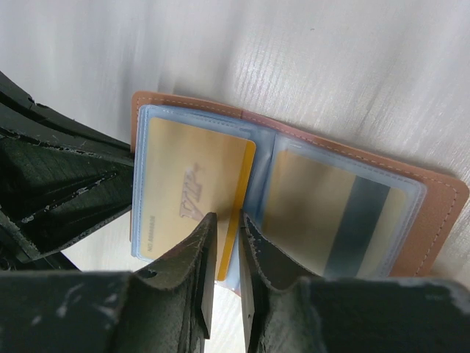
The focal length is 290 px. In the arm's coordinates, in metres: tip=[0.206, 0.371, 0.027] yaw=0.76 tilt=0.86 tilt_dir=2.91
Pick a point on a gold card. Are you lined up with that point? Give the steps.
Gold card: at (198, 168)
Where the gripper would land if it went straight down: (229, 217)
Gap right in the picture ~ -0.014 m
Gap up in the picture ~ 0.026 m
Picture right, in the arm's axes = (cos(yaw), sin(yaw)) = (cos(0.76), sin(0.76)) = (0.725, 0.689)
Picture up, in the arm's axes = (-sin(yaw), cos(yaw)) = (-0.689, 0.725)
Move = gap right * picture right + gap up * picture up = -0.014 * (0.725, 0.689) + 0.026 * (-0.689, 0.725) = (-0.028, 0.009) m
Target = tip + move = (0.206, 0.371) + (-0.028, 0.009) = (0.178, 0.380) m
Length of the move = sqrt((-0.028)**2 + 0.009**2) = 0.029 m
Lined up (within 0.02 m)? 0.029 >= 0.02, so no
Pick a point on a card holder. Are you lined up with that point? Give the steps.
Card holder: at (402, 187)
Where the gripper would land if it went straight down: (229, 217)
Gap right in the picture ~ 0.076 m
Gap up in the picture ~ 0.024 m
Picture right, in the arm's axes = (cos(yaw), sin(yaw)) = (cos(0.76), sin(0.76)) = (0.725, 0.689)
Picture up, in the arm's axes = (-sin(yaw), cos(yaw)) = (-0.689, 0.725)
Move = gap right * picture right + gap up * picture up = 0.076 * (0.725, 0.689) + 0.024 * (-0.689, 0.725) = (0.039, 0.070) m
Target = tip + move = (0.206, 0.371) + (0.039, 0.070) = (0.245, 0.441) m
Length of the move = sqrt(0.039**2 + 0.070**2) = 0.080 m
Lined up (within 0.02 m)? 0.080 >= 0.02, so no
